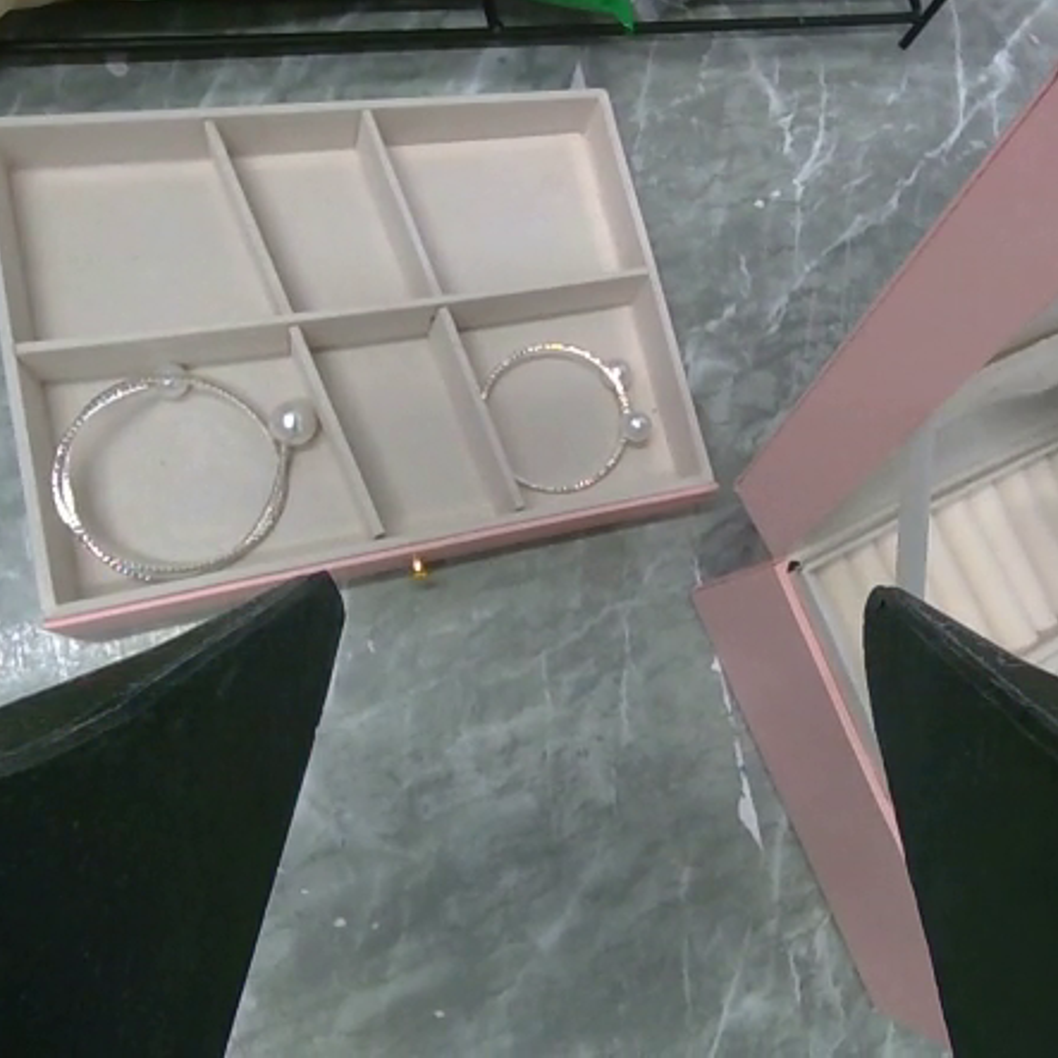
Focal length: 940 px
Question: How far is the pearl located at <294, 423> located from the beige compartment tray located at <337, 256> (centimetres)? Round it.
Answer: 7 cm

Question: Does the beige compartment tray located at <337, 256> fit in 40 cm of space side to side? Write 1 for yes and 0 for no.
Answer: 1

